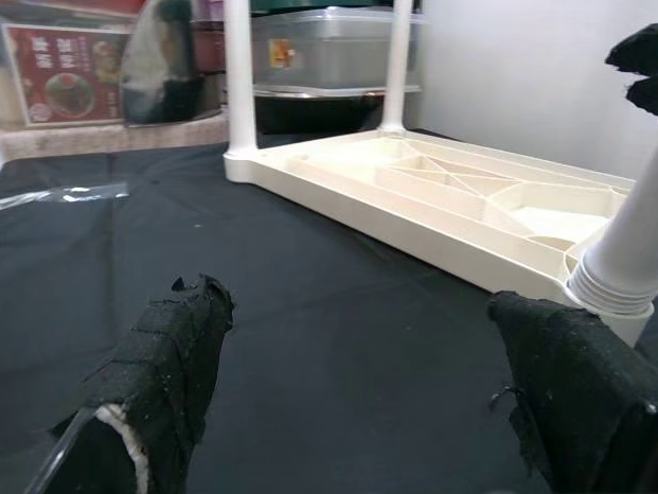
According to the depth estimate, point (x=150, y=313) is 8.0 cm from the camera.
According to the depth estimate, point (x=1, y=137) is 82.0 cm from the camera.
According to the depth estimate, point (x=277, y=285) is 36.5 cm from the camera.
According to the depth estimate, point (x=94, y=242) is 42.9 cm from the camera.
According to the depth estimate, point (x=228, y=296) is 9.9 cm from the camera.
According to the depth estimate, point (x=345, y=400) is 25.1 cm from the camera.
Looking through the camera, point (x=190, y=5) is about 98.2 cm away.
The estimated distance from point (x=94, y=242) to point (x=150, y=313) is 40.2 cm.
